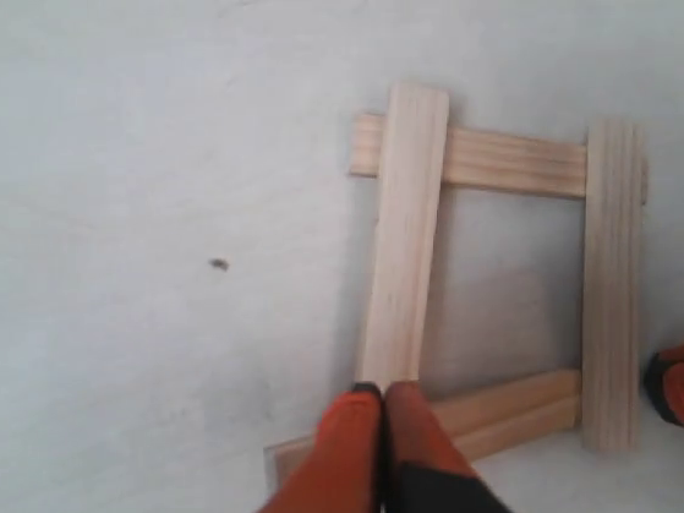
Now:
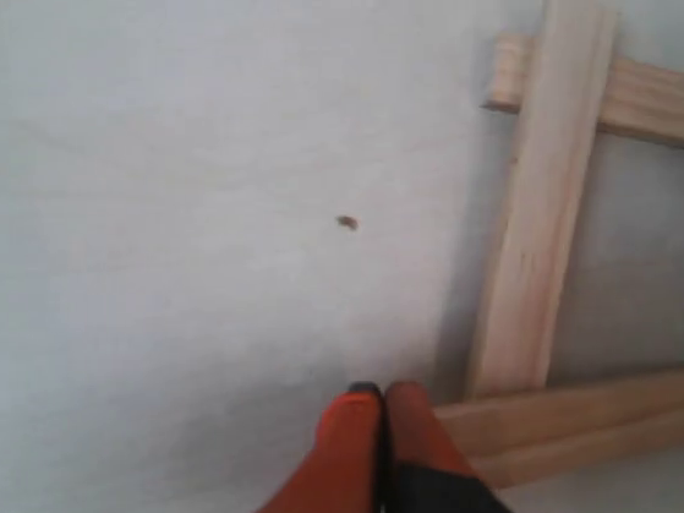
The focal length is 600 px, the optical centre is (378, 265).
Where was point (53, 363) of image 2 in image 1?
out of view
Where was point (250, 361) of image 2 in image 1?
[146, 387]
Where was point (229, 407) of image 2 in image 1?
[128, 427]
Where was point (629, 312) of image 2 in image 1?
[481, 328]
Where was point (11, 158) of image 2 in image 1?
out of view
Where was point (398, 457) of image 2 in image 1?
on the gripper
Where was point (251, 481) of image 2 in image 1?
[150, 491]
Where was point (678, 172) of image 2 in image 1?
[518, 209]
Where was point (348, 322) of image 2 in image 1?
[234, 349]
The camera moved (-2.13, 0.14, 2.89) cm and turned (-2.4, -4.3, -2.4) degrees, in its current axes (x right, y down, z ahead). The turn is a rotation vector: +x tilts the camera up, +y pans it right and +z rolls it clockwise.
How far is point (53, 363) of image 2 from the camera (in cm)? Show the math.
Match in image 1: out of view, so can't triangulate
Depth by eye ≈ 12.6 cm
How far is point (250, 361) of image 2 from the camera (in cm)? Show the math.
Match in image 1: (146, 387)
Lens distortion: small
Without the rotation = (146, 387) rotated by (2.4, 4.3, 2.4) degrees = (194, 350)
Shift in x = 194 − 250 = -56 px
Pixels from centre = 194 − 378 = -184 px
Depth = (focal length × move right − pixels from centre × move ahead) / shift = (600 × (-2.13) − (-184) × 2.89) / (-56) = (-1278 − (-531.76)) / (-56) = -746.24 / (-56) = 13.3 cm
